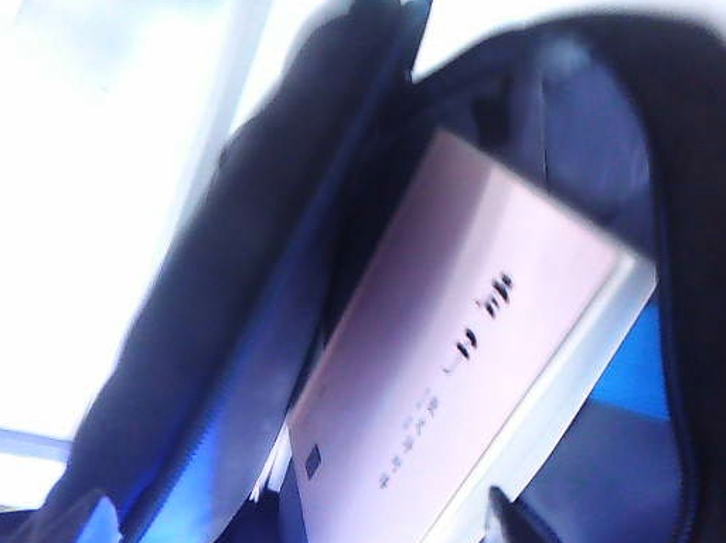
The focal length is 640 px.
my fingertips and the book at (491, 308): how far apart?
The distance separating the book at (491, 308) from the fingertips is 18.2 centimeters.

